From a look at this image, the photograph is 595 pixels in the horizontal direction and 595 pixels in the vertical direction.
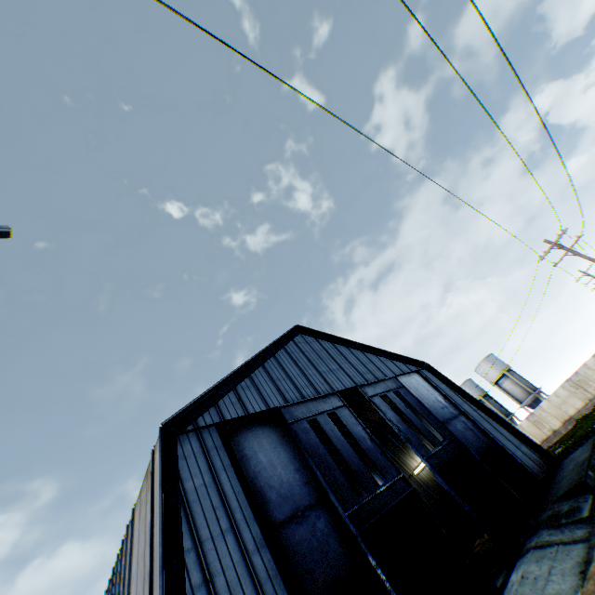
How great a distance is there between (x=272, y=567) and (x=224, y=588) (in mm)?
1633

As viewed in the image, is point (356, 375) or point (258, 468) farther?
point (356, 375)

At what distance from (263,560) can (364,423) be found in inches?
874

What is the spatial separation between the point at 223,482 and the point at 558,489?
1903 cm

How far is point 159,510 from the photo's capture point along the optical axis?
9.33m

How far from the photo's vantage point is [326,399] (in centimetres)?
1748

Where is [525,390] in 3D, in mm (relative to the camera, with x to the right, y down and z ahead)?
(34044, 13937, 44375)

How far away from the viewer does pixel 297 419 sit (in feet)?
49.6

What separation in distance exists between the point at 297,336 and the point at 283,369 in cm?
440

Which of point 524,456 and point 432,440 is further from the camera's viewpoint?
point 524,456

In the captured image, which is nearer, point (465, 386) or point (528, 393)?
point (528, 393)

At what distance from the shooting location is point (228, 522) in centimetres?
1016

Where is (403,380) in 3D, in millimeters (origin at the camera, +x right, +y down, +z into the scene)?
(8274, 6525, 23328)

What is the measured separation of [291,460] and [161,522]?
6.13 metres

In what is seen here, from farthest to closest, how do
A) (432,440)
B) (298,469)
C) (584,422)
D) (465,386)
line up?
(465,386)
(584,422)
(432,440)
(298,469)

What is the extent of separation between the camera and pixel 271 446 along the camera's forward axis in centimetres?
1398

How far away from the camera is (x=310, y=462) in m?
13.4

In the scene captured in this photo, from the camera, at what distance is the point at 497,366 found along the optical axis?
154 ft

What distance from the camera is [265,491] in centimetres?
1209

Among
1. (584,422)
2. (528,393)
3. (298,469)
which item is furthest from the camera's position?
(528,393)

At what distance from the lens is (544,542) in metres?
13.0

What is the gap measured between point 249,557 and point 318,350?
44.2 feet

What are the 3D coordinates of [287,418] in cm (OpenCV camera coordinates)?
(-49, 611, 1498)
